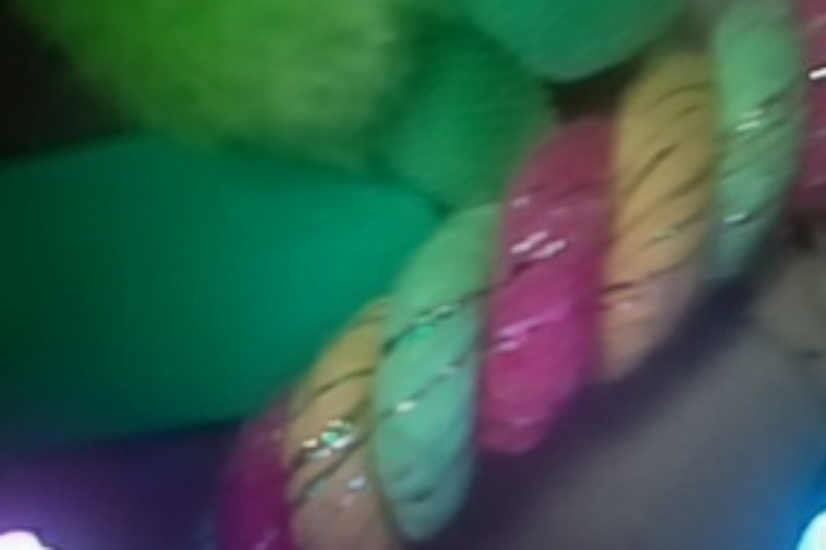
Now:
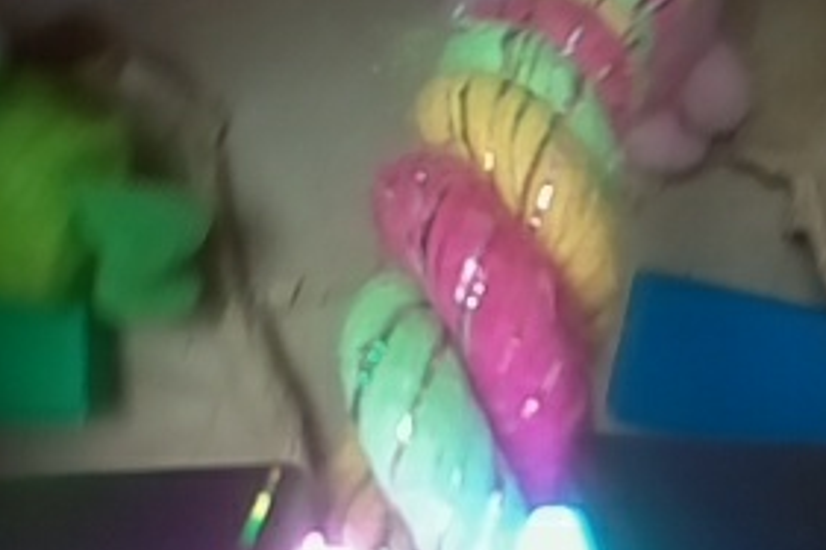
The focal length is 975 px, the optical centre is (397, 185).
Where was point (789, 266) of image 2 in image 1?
out of view
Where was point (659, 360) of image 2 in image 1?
out of view
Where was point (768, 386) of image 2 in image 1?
out of view
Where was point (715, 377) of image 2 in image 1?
out of view
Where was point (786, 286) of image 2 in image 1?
out of view
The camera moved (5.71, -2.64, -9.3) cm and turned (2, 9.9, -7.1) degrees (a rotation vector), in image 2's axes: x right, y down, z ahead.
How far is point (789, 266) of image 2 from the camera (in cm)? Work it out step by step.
Same point in image 1: out of view, so can't triangulate
Estimated depth ≈ 17.8 cm
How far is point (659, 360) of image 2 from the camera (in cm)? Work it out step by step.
Same point in image 1: out of view, so can't triangulate
Estimated depth ≈ 17.4 cm
